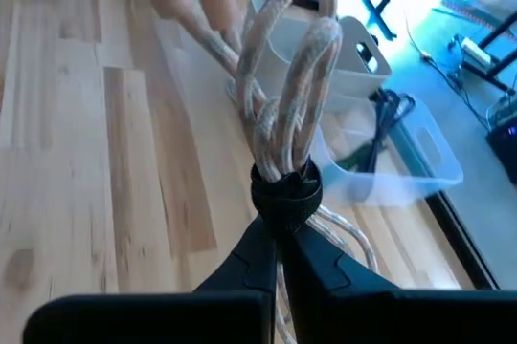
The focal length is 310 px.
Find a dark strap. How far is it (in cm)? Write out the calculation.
Location: (287, 199)
Opposite edges: (253, 202), (322, 194)
Apparent size = sqrt((322 - 253)^2 + (202 - 194)^2) = 69 px
Physical size: about 2.1 cm
Depth = focal length * physical size / apparent size = 310 * 2.1 / 69 = 9.4 cm
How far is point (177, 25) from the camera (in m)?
0.441
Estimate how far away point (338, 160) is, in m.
0.416
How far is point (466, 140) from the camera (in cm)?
236.3
